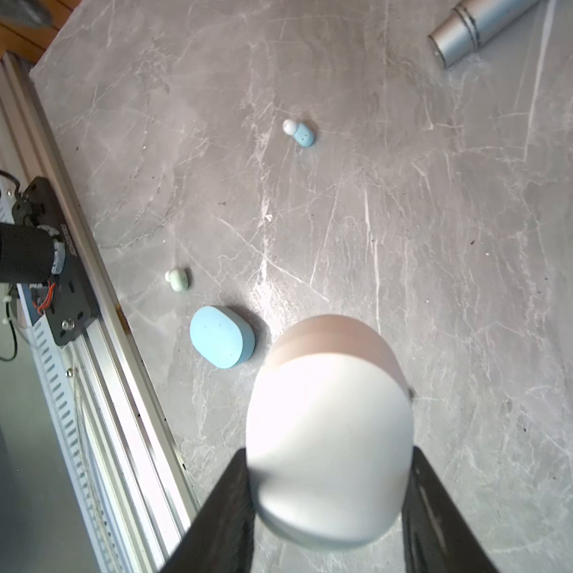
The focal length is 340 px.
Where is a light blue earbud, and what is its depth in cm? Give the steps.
Position in the image: (301, 132)
Edges: (285, 120), (313, 143)
Size in the image = sqrt((313 - 285)^2 + (143 - 120)^2) = 36 px
Real size ≈ 2.9 cm
Depth = focal length * real size / size in the image = 340 * 2.9 / 36 = 27.4 cm
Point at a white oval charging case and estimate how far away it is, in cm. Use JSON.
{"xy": [328, 427], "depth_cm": 7.7}
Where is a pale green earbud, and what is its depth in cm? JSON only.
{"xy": [176, 279], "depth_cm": 32.9}
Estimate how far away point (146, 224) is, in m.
0.366
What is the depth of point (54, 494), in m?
0.390
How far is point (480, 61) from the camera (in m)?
0.253
